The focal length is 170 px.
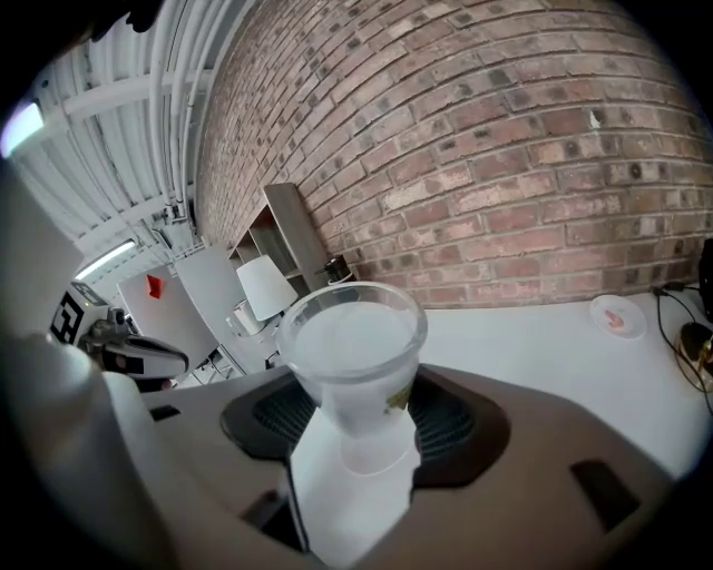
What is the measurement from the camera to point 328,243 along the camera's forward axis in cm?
63.4

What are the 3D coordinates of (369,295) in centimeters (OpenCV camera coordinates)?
(0.4, 0.6, 7.9)

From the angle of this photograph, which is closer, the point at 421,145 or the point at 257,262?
the point at 421,145

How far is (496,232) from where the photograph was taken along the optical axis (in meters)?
0.31

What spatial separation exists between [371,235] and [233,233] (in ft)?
4.50

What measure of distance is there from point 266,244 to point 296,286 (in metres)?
0.25

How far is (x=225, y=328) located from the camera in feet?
4.15

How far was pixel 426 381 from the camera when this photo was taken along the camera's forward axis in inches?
2.85

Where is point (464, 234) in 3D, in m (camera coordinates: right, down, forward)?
(0.246, -0.115, 0.355)

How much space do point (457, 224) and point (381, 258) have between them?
0.806 feet

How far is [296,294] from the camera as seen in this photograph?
0.54 meters

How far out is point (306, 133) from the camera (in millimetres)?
433

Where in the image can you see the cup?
(351, 345)

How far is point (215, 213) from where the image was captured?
4.378ft

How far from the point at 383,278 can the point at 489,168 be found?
1.385 feet

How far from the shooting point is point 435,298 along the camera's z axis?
484mm

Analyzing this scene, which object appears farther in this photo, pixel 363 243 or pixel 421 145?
pixel 363 243

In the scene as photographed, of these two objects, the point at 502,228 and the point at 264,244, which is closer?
the point at 502,228
